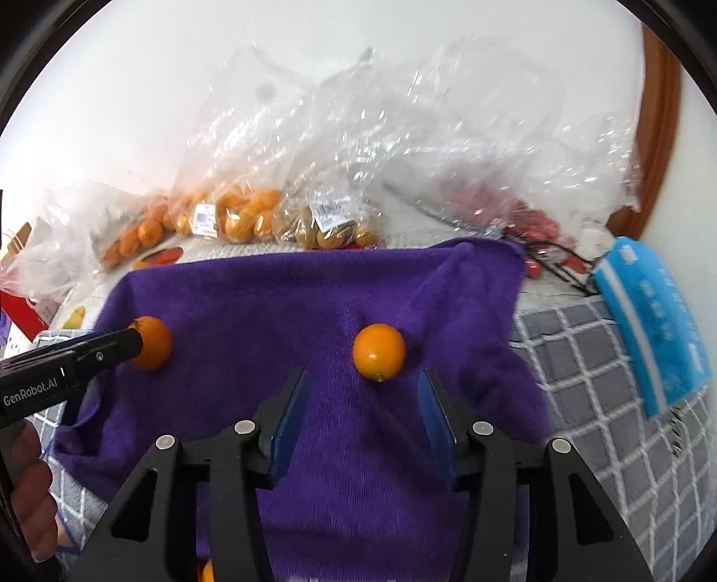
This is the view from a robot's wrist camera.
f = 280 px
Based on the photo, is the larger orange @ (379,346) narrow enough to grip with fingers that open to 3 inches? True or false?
True

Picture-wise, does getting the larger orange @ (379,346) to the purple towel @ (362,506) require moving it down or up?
down

